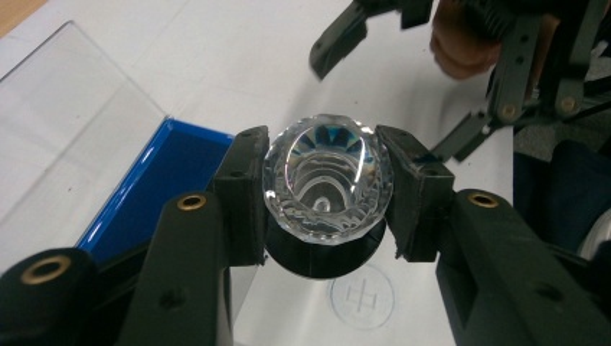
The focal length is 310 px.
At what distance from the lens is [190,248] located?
62 mm

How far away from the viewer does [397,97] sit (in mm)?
274

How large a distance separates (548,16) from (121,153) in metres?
0.287

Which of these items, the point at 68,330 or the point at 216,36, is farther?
the point at 216,36

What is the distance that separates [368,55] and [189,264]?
0.288 meters

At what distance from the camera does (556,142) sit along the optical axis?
1056mm

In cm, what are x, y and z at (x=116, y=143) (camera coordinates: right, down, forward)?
(-15.5, -2.5, 25.4)

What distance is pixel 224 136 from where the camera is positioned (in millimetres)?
237

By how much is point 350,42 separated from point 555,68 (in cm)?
9.9

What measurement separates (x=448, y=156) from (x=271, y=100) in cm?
17.0

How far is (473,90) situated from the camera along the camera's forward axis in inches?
10.89

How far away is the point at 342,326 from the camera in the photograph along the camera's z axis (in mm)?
185

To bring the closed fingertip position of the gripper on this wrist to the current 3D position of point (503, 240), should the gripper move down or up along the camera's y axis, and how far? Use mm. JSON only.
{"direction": "down", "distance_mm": 18}

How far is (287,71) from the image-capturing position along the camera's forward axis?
11.51 inches

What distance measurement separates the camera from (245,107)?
271 mm

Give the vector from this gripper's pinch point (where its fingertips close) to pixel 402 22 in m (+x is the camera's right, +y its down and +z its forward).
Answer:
(0.049, -0.080, 0.067)

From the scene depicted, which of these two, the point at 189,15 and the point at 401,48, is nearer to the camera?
the point at 401,48

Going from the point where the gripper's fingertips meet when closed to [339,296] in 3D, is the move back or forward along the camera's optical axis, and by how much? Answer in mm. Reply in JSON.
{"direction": "forward", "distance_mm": 86}

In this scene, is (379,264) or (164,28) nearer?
(379,264)

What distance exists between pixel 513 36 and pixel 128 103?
0.933ft

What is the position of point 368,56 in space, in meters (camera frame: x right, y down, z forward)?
(0.060, -0.112, 0.300)

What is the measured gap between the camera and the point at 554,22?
146 mm

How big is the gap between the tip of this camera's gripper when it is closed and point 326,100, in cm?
17.6

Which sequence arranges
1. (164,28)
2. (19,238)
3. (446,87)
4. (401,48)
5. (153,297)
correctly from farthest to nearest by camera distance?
(164,28), (401,48), (446,87), (19,238), (153,297)

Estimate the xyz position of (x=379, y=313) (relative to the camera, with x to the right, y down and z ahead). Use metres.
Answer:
(0.045, 0.085, 0.189)

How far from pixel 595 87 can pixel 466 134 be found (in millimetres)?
1393

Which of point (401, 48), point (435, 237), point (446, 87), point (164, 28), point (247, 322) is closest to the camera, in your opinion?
point (435, 237)
